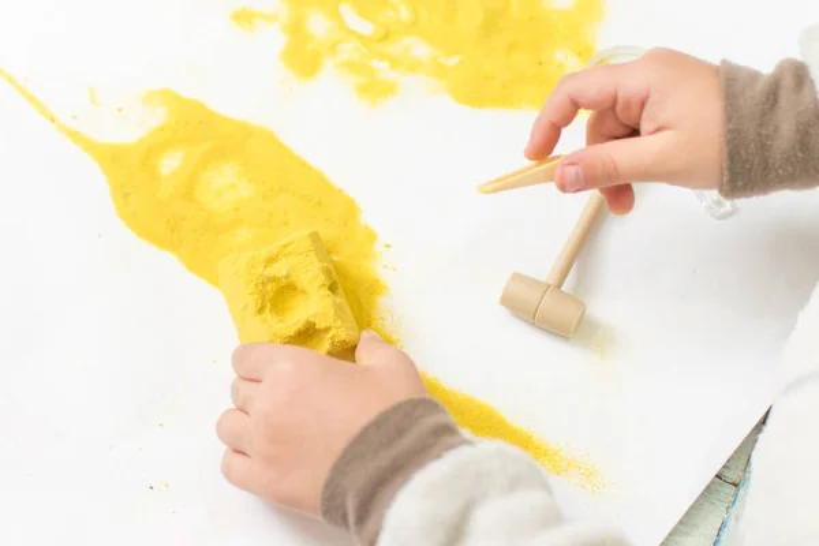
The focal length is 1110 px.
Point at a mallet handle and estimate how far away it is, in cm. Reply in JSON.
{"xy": [575, 240], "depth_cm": 53.6}
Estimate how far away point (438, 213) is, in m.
0.553
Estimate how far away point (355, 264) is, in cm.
54.5
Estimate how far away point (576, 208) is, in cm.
55.3
